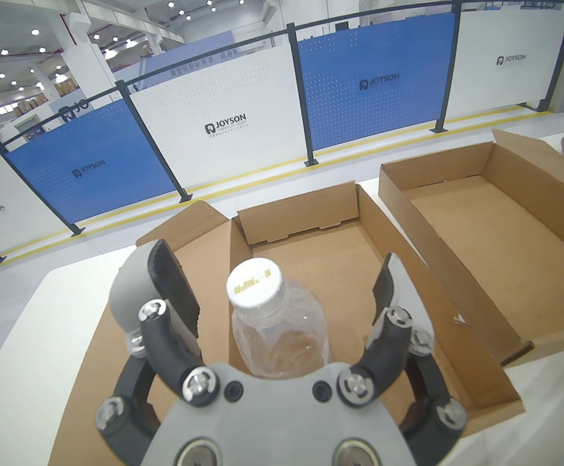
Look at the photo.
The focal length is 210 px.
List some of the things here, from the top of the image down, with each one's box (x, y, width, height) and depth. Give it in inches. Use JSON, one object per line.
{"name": "blue barrier panel", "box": [299, 13, 155, 137], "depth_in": 74.0}
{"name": "blue barrier panel", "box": [138, 31, 99, 59], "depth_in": 80.2}
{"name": "white barrier panel", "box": [131, 44, 176, 143], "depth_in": 77.3}
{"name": "white barrier panel", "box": [48, 88, 46, 29], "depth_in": 82.5}
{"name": "blue barrier panel", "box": [7, 100, 167, 123], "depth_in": 80.3}
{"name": "brown cardboard box", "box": [49, 183, 475, 283], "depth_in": 13.8}

